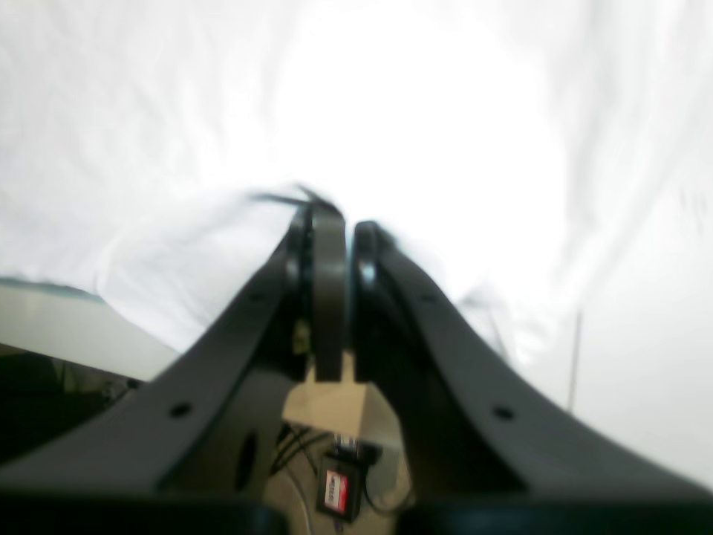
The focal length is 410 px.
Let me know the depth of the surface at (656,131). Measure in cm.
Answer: That's 16.3 cm.
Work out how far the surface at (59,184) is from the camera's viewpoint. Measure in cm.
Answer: The depth is 26.7 cm.
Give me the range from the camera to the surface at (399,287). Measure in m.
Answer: It's about 0.089 m away.
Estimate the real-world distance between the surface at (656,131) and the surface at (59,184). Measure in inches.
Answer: They're about 13.2 in apart.
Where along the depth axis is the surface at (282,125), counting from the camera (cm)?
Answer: Somewhere near 21.3 cm.
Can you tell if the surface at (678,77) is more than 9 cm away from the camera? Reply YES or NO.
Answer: YES
